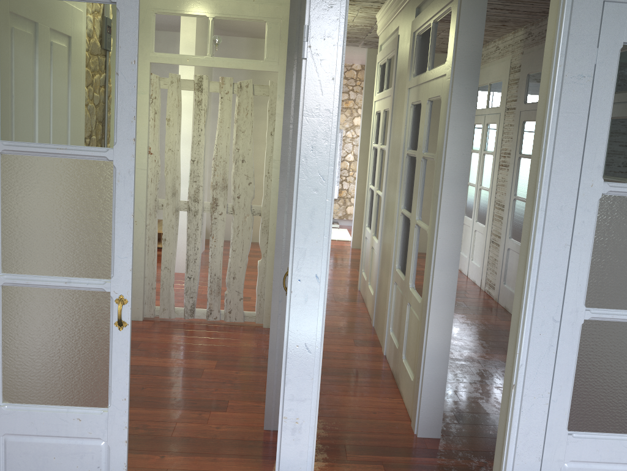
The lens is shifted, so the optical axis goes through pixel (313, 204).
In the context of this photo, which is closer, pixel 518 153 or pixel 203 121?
pixel 203 121

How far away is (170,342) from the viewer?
427cm

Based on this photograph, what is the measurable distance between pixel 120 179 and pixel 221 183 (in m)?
2.87

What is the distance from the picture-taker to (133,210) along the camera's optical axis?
1742 millimetres

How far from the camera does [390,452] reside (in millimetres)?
2989

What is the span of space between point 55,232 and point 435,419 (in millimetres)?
2377

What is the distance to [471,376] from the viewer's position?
404cm

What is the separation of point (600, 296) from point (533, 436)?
21.1 inches

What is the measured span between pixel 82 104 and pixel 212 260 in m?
3.08

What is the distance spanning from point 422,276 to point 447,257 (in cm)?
395

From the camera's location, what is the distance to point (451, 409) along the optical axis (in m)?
3.52

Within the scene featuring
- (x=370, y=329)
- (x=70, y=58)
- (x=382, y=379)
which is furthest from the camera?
(x=370, y=329)

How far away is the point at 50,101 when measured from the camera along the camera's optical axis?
1.70m

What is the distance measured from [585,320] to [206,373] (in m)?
2.67

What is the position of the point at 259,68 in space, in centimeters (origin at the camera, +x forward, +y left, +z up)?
(443, 44, 112)

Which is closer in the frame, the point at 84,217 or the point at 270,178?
the point at 84,217

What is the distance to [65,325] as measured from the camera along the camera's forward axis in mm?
1802

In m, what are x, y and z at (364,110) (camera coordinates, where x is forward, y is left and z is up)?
(8.04, -0.76, 1.40)

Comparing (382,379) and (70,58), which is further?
(382,379)

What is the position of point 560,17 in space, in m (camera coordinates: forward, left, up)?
(1.72, -0.78, 0.60)

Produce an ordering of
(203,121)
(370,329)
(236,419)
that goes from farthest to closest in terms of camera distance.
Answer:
(370,329) > (203,121) > (236,419)

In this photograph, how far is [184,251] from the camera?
624 centimetres

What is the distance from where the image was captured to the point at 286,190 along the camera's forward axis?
2.94 m
